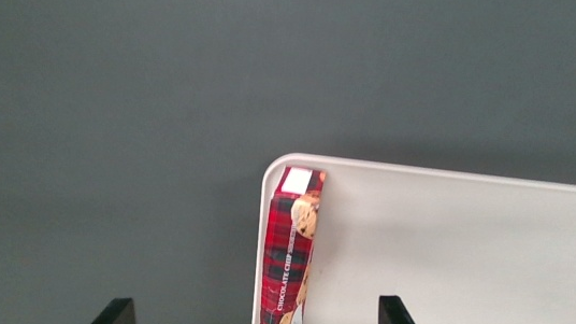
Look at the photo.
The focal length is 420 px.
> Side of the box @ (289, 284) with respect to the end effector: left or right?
right
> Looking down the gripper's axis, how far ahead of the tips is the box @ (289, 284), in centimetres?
around 14.9 centimetres
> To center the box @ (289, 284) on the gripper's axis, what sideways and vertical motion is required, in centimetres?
right by 1.7 centimetres and down by 6.6 centimetres
